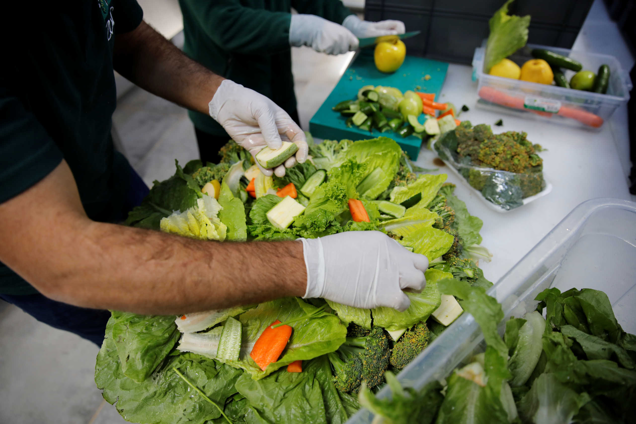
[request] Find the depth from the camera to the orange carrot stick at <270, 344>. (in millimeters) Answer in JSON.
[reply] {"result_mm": 497}
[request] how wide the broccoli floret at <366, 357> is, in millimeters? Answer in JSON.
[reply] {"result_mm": 87}
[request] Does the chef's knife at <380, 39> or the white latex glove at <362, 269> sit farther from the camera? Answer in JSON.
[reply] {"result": "chef's knife"}
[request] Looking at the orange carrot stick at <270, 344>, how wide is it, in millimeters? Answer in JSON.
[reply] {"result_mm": 33}
